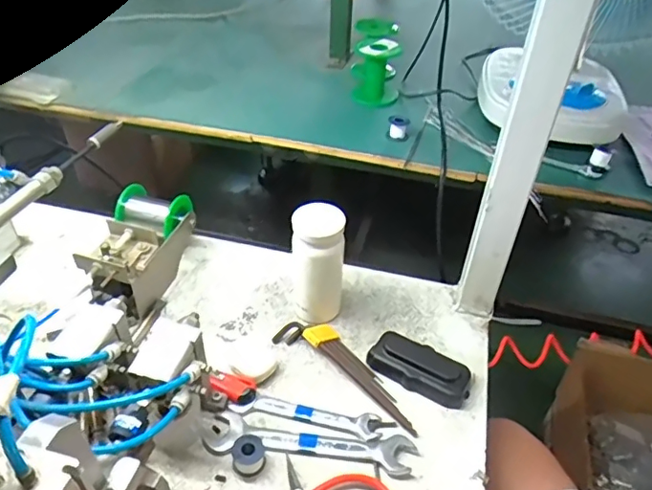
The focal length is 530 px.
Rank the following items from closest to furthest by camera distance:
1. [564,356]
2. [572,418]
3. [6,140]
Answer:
1. [572,418]
2. [564,356]
3. [6,140]

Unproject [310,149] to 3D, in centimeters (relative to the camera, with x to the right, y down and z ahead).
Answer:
(-2.0, -11.9, 66.6)

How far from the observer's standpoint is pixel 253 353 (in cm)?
58.3

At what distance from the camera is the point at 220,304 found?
642 mm

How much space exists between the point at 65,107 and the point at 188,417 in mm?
457

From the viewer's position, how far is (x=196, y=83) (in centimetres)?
78.8

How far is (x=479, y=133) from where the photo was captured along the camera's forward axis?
70.0 cm

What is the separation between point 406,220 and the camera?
1.30 m

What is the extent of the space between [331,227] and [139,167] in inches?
52.72

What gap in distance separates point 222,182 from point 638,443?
1.43 m

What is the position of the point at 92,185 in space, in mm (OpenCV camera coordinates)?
(-835, -214, 1910)

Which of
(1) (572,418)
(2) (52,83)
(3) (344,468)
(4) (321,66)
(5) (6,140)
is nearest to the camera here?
(3) (344,468)

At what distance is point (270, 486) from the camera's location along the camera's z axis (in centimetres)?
47.9

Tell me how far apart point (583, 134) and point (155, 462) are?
1.985 feet

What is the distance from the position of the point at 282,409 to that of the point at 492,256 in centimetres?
28.1

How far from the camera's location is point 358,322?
2.067ft

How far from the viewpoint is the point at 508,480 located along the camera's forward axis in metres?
0.56

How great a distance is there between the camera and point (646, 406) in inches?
41.51

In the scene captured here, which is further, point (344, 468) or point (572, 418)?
point (572, 418)

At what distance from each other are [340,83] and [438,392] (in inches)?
18.45

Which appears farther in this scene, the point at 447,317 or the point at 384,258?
the point at 384,258

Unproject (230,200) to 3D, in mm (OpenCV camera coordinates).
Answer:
(-340, -159, 1910)

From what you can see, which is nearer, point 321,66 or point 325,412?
point 325,412
